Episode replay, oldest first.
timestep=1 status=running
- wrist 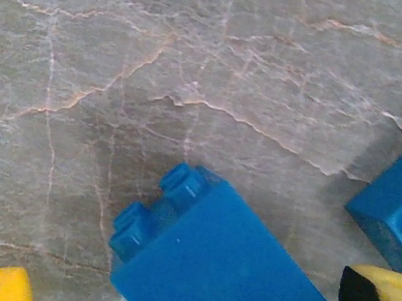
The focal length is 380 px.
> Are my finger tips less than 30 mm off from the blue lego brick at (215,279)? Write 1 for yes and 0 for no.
1
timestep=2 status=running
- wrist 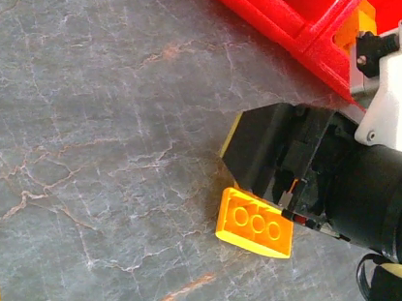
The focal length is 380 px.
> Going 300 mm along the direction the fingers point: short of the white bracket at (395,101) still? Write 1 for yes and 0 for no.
0
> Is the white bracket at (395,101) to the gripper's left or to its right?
Right.
